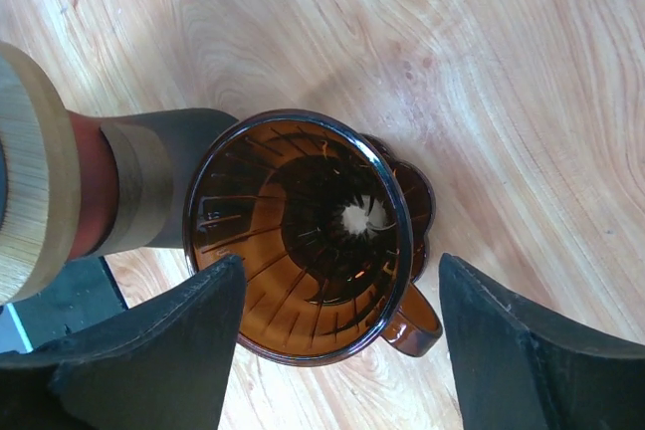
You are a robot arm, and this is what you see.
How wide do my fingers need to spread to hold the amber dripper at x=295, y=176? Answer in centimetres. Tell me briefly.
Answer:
Something like 12.0 centimetres.
